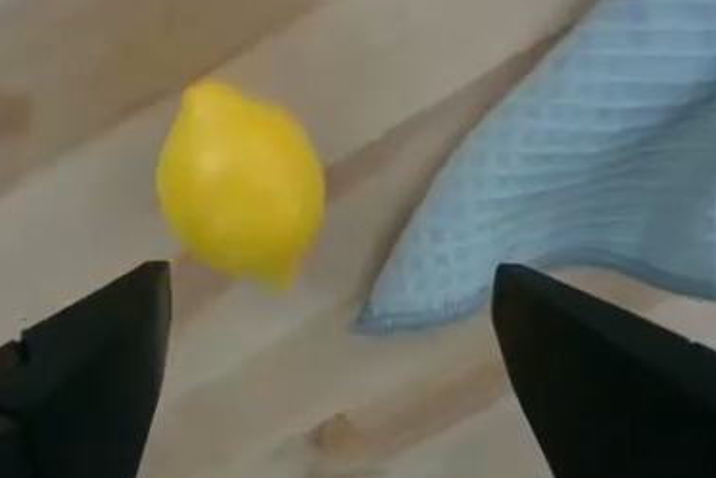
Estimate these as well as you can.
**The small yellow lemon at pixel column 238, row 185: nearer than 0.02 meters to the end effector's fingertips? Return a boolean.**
false

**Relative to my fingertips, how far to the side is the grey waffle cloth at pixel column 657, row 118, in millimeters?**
right: 109 millimeters

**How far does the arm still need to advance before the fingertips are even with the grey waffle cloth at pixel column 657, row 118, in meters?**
0.094 meters

